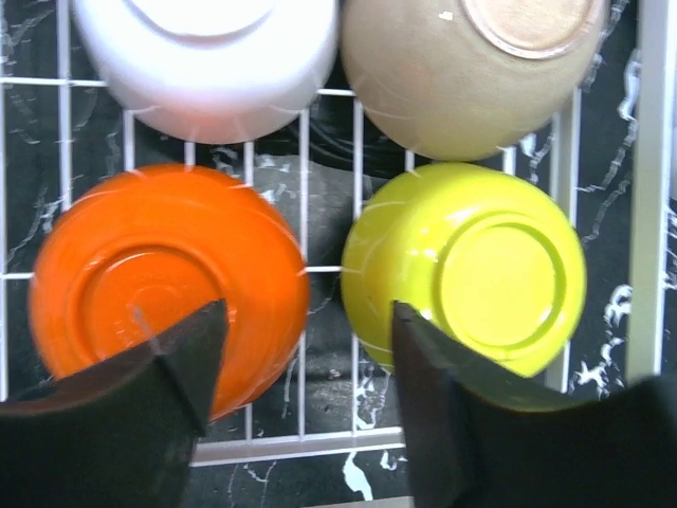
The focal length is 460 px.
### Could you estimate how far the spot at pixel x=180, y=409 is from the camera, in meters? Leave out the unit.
0.100

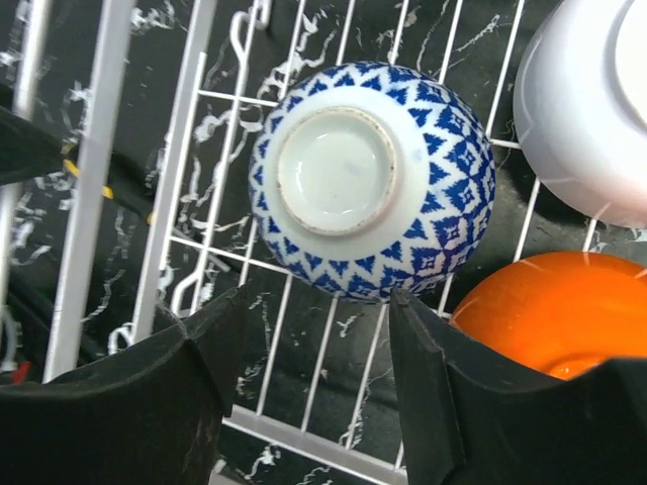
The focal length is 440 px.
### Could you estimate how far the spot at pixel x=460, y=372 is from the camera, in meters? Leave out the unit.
0.073

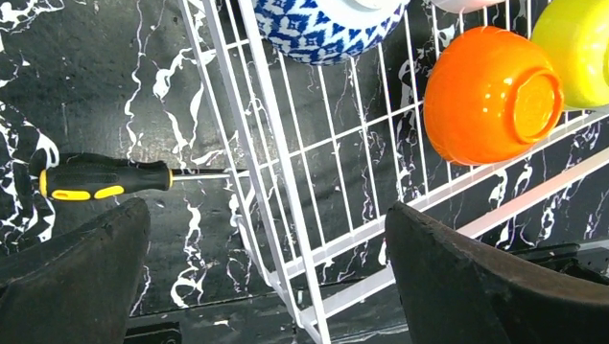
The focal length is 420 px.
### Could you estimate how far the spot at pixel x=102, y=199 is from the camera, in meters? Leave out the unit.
0.287

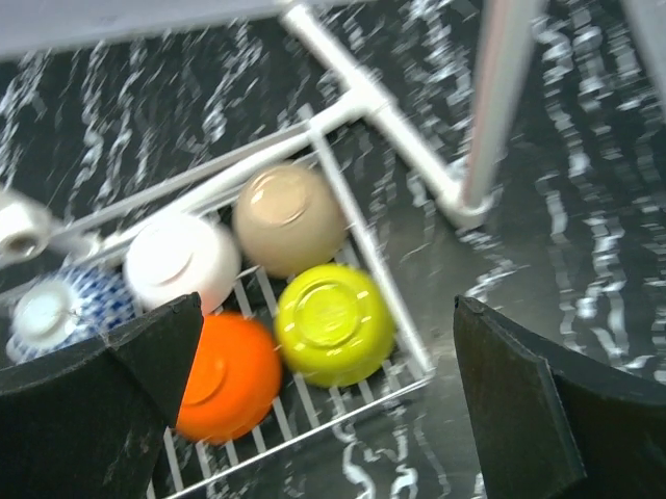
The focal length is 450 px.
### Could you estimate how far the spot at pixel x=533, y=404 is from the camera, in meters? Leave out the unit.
0.085

